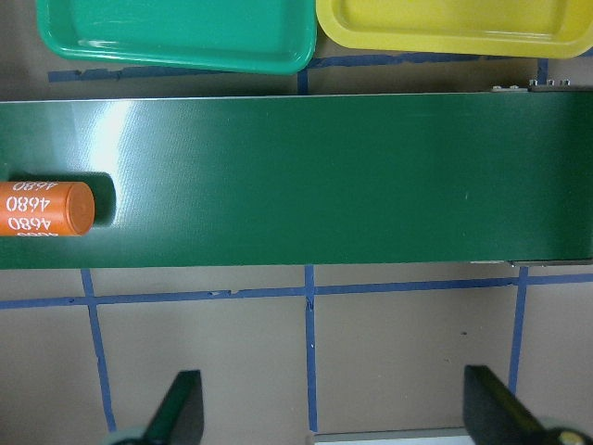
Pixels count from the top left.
Is the point at (261, 296) or is the point at (108, 250) the farther one from the camera?
Answer:
point at (261, 296)
Is the point at (265, 126) or is the point at (207, 90) the farther one from the camera?
Answer:
point at (207, 90)
Is the point at (448, 350) or is the point at (243, 66) the farther one from the camera?
Answer:
point at (448, 350)
Looking at this photo, what's the depth of the point at (187, 199)? (Unit: millimetres) Roughly is fine.
Answer:
385
Distance of the point at (207, 90) relative to the point at (243, 66)? (Unit: millimetres) Roughly is fine.
Answer:
53
Quick check: how far is the point at (187, 199) from the point at (261, 296)? (Unit: millimetres) Roughly is fine.
Answer:
156
